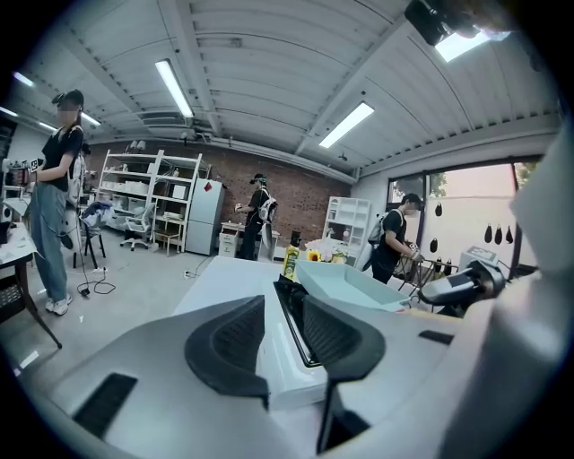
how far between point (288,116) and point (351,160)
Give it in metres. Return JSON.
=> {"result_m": 1.92}
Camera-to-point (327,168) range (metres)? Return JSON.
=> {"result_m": 3.15}
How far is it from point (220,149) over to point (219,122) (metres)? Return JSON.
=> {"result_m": 0.66}
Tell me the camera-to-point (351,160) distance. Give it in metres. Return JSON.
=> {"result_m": 3.08}
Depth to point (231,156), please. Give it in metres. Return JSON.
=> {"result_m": 2.98}
